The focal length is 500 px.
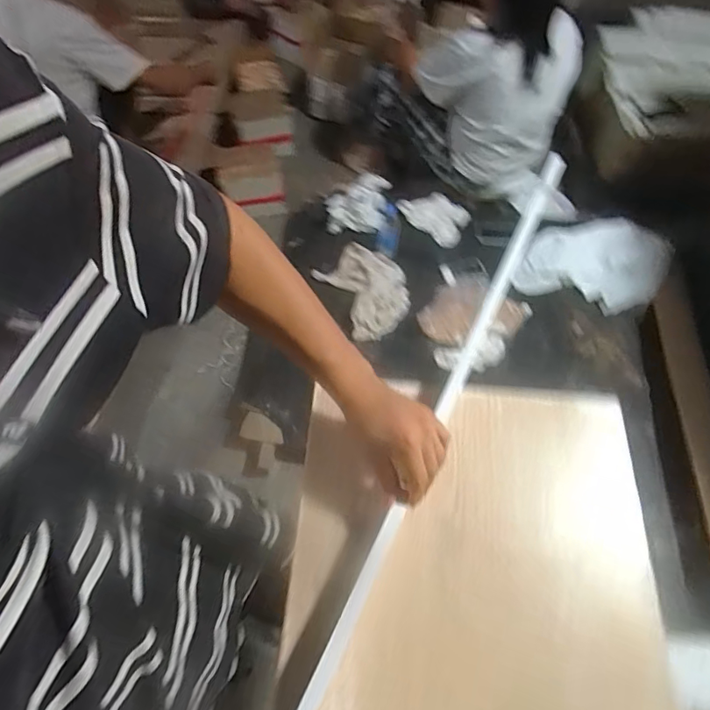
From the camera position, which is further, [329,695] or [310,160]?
[310,160]

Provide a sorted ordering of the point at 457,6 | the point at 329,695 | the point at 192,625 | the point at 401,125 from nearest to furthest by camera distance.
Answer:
the point at 192,625 → the point at 329,695 → the point at 401,125 → the point at 457,6

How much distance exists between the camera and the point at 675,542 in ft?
4.526

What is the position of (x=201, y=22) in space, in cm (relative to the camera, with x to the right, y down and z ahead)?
(-63.6, -137.4, 206.4)

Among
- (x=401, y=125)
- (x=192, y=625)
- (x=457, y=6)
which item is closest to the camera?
(x=192, y=625)

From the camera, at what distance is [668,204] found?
5.686 ft

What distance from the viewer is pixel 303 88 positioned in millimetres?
2108

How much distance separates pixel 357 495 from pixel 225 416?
1.046 metres

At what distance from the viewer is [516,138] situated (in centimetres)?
153.6

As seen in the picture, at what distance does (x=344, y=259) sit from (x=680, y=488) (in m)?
1.227

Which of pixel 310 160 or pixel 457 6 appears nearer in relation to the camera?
pixel 310 160

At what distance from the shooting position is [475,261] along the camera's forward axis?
1.737 meters

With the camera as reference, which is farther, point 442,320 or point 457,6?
point 457,6

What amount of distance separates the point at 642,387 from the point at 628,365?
0.249 feet

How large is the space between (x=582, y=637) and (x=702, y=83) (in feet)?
6.812

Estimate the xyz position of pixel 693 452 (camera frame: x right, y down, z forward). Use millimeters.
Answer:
(1011, 292, 1491)

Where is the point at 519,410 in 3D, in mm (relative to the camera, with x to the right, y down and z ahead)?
(209, 71, 635)

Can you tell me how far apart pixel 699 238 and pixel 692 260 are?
0.237ft

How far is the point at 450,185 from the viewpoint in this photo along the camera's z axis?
180.7 centimetres

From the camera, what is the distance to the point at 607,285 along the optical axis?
1.637 meters

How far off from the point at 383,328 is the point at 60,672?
1358 mm

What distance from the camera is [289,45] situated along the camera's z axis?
2169 millimetres

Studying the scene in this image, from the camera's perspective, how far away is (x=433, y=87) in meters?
1.501
